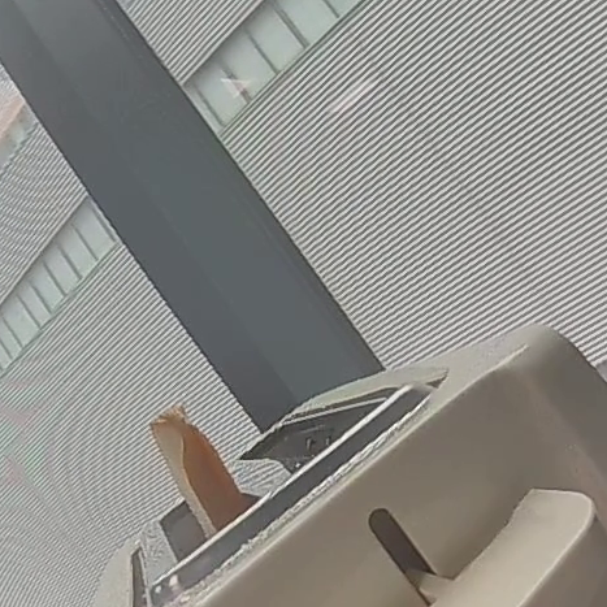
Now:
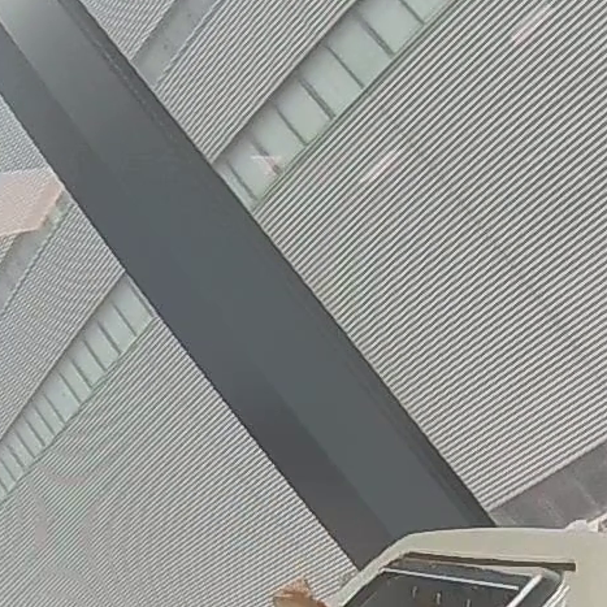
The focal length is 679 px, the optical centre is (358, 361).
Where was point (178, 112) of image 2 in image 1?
[148, 31]
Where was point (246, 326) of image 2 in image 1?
[204, 251]
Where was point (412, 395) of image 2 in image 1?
[368, 329]
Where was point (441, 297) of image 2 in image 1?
[402, 230]
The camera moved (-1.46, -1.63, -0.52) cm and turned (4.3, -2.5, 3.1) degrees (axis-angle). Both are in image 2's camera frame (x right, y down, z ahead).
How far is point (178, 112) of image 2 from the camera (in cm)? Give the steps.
Match in image 1: (148, 31)
Lens distortion: too large to triangulate
Depth by eye: about 65.7 cm
